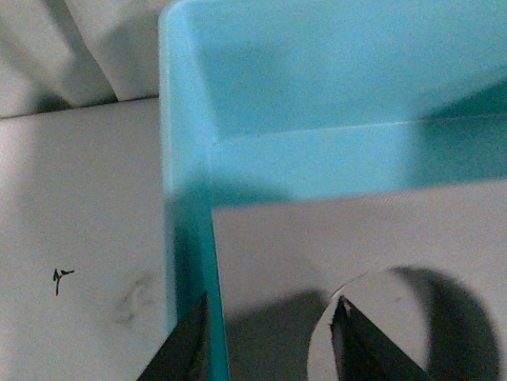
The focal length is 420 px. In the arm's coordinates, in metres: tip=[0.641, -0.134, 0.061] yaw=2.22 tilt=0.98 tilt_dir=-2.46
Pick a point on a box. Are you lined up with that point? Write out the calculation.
Box: pixel (380, 84)
Where the gripper would land, going straight down: (255, 329)
Gap right in the picture: about 0.071 m
Gap up in the picture: about 0.135 m
Picture right, in the arm's axes = (cos(yaw), sin(yaw)) = (cos(2.22), sin(2.22)) = (-0.605, 0.797)
Picture up, in the arm's axes = (-sin(yaw), cos(yaw)) = (-0.797, -0.605)
Move = gap right * picture right + gap up * picture up = 0.071 * (-0.605, 0.797) + 0.135 * (-0.797, -0.605) = (-0.151, -0.025) m
New position = tip + move = (0.641, -0.134) + (-0.151, -0.025) = (0.490, -0.159) m
Length of the move = sqrt((-0.151)^2 + (-0.025)^2) = 0.153 m
Lined up (within 0.02 m)? 0.153 >= 0.02, so no
